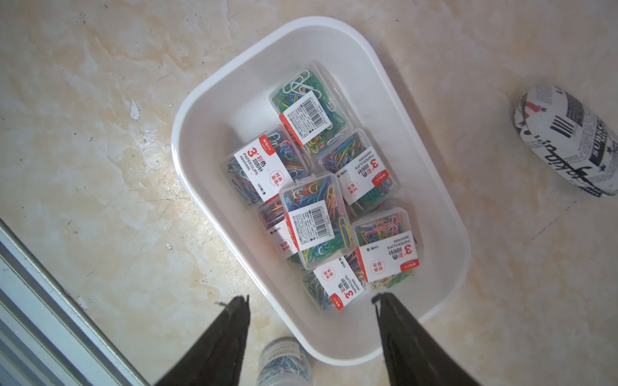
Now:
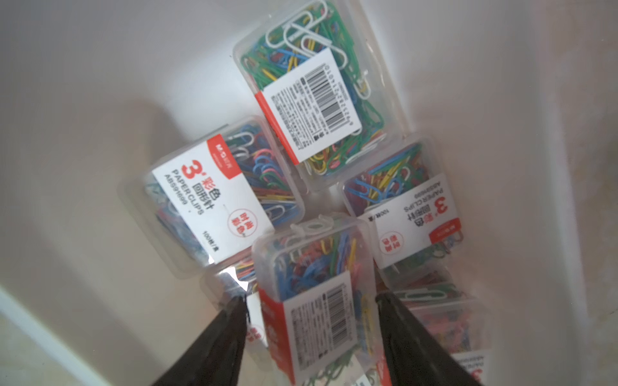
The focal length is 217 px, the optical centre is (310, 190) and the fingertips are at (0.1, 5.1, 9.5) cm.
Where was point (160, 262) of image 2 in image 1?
[236, 201]
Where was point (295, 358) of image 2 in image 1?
[298, 238]
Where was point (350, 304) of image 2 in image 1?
[326, 217]
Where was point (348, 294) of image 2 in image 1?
[325, 212]
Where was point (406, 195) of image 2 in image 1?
[354, 160]
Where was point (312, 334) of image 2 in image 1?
[305, 228]
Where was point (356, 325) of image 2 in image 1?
[332, 229]
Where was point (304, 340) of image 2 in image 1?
[301, 230]
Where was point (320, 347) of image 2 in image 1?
[310, 235]
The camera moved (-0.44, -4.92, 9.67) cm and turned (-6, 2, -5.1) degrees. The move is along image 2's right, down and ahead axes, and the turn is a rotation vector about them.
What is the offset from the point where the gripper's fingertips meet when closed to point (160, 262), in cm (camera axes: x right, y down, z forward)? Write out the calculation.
In image 1: (236, 201)
Lens distortion: small
With the camera's turn undone = (236, 201) rotated by (6, -2, 5.1) degrees = (228, 171)
Disparity in y = 171 - 262 = -91 px
Pixels from centre = 171 - 190 = -19 px
Depth = (focal length * move down - pixels from centre * move ahead) / disparity = (217 * (-4.92) - (-19) * 9.67) / (-91) = (-1067.64 - (-183.73)) / (-91) = -883.91 / (-91) = 9.7 cm
Right of the camera ~ -6.8 cm
Down from the camera ~ 3.0 cm
Offset = (right, down, depth) - fingertips = (-6.8, 3.0, 9.7) - (0.1, 5.1, 9.5) = (-6.9, -2.1, 0.2) cm
Between the fingers? no
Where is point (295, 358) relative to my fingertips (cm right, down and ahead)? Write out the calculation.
In image 1: (298, 238)
Lens distortion: small
With the camera's turn undone = (298, 238) rotated by (6, -2, 5.1) degrees = (287, 213)
Disparity in y = 213 - 358 = -145 px
Pixels from centre = 213 - 190 = 23 px
Depth = (focal length * move down - pixels from centre * move ahead) / disparity = (217 * (-4.92) - 23 * 9.67) / (-145) = (-1067.64 - 222.41) / (-145) = -1290.05 / (-145) = 8.9 cm
Right of the camera ~ -0.6 cm
Down from the camera ~ 6.5 cm
Offset = (right, down, depth) - fingertips = (-0.6, 6.5, 8.9) - (0.1, 5.1, 9.5) = (-0.7, 1.4, -0.6) cm
Between the fingers? yes
